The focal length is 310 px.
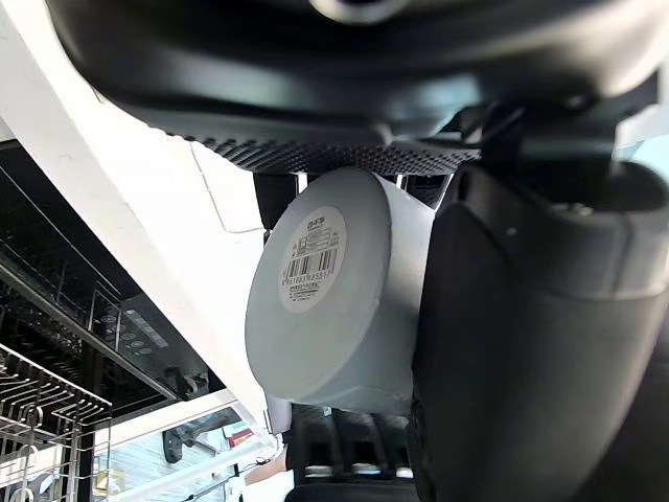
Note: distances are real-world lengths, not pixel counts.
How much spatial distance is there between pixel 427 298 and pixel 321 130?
0.126ft

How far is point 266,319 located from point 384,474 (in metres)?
0.091

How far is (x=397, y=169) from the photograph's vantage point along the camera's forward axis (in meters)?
0.093

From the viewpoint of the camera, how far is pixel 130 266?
1.075 feet

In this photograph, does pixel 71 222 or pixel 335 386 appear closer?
pixel 335 386

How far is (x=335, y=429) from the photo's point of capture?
0.136m

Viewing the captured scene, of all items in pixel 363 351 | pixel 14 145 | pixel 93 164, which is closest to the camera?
pixel 363 351

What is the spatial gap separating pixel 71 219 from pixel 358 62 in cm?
34.0

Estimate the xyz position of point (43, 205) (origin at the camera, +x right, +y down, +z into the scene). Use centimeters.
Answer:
(-26.5, -5.2, 26.7)

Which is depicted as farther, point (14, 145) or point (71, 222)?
point (71, 222)

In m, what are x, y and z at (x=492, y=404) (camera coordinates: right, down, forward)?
(0.023, 0.023, 0.051)

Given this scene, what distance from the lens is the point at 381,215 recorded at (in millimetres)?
72

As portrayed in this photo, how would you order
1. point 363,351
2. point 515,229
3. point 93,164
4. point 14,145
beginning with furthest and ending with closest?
point 93,164
point 14,145
point 363,351
point 515,229

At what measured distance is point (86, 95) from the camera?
0.269 m

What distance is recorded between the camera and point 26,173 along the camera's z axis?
0.789 ft

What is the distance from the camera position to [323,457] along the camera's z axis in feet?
0.422

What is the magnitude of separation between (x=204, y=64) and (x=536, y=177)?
0.169 feet

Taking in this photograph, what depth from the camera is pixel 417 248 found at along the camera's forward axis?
7.1 centimetres

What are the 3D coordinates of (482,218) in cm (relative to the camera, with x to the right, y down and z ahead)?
(2.1, -0.8, 4.9)

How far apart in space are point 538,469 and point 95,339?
0.532m

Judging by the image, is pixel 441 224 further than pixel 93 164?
No

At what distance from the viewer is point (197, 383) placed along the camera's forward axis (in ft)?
2.047

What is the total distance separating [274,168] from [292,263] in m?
0.028
